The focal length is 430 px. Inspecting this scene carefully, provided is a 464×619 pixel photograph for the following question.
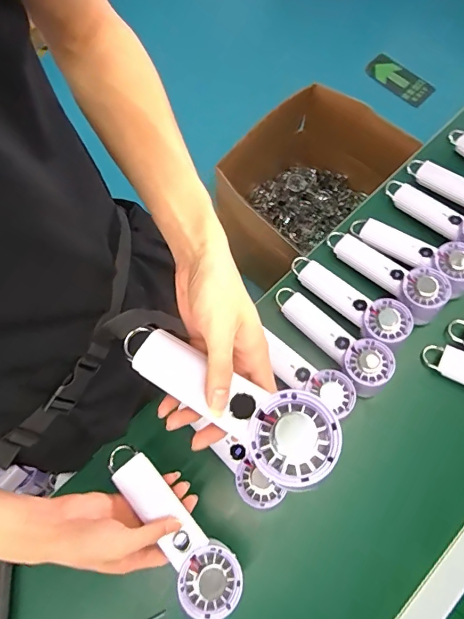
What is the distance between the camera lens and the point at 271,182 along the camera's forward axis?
1.477 metres

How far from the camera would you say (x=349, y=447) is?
0.678 metres

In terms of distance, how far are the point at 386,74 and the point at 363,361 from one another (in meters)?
1.936

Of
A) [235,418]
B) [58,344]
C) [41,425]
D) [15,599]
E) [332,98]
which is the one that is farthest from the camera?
[332,98]

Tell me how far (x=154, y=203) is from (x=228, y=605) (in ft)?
1.298

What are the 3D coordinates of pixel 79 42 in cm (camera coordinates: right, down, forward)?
(-12.8, -22.4, 35.0)

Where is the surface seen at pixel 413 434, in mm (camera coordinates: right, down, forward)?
(283, 194, 665)

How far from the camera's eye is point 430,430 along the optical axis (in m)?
0.658

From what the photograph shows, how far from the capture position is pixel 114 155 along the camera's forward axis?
0.385 m

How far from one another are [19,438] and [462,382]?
0.556 m

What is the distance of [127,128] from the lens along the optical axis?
0.367 meters

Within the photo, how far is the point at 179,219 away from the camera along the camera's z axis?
1.170ft

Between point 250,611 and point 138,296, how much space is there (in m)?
0.431

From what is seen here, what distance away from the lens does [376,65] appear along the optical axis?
6.461 ft

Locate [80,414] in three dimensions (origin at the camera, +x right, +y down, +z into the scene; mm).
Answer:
(-150, 103, 426)

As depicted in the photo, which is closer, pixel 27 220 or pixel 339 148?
pixel 27 220

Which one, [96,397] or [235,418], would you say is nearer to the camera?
[235,418]

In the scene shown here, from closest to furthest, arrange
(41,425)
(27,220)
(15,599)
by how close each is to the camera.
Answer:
(27,220), (41,425), (15,599)

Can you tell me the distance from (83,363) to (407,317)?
0.424 metres

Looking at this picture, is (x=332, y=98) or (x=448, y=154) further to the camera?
(x=332, y=98)

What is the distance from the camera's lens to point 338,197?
1462 mm

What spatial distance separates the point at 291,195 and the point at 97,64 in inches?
46.24

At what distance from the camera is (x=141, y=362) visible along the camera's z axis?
36.1 cm
